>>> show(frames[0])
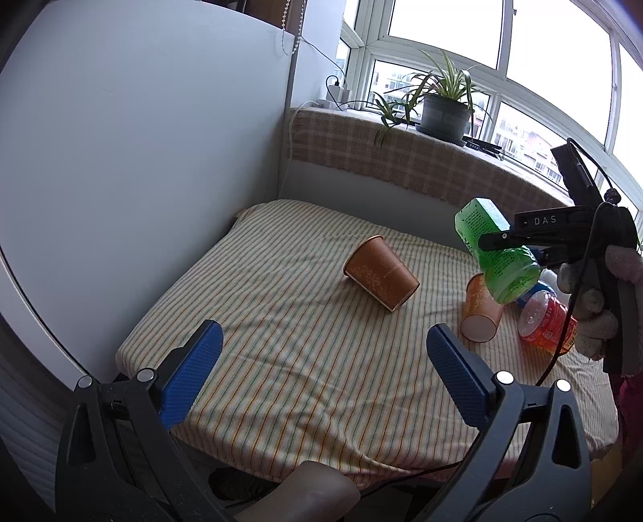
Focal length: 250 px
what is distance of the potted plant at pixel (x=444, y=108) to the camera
roughly 48.1 cm
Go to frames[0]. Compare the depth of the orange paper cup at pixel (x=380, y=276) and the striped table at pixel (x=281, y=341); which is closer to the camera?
the striped table
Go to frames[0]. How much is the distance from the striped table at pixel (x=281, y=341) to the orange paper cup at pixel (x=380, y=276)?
roughly 13.8 cm
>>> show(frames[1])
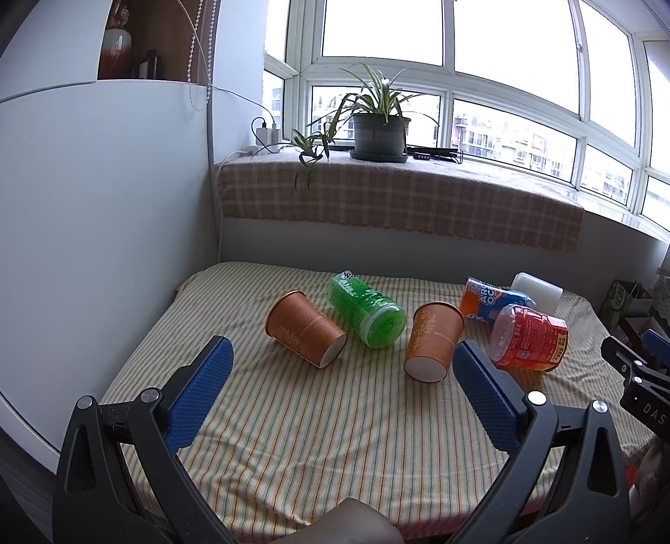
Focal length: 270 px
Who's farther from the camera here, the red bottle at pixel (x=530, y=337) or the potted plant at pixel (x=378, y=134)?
the potted plant
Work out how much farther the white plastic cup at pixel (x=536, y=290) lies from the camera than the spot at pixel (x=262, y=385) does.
roughly 7.1 cm
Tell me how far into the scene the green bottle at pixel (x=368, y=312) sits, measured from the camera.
roughly 32.1 cm
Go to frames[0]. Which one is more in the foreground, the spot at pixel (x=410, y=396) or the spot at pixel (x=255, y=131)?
the spot at pixel (x=410, y=396)
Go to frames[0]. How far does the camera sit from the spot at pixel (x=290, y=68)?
roughly 46.1 cm
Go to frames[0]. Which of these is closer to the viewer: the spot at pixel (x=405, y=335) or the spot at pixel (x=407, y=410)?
the spot at pixel (x=407, y=410)
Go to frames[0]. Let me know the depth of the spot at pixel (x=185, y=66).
roughly 22.4 cm
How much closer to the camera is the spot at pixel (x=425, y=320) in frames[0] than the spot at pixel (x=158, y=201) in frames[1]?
10.1 cm
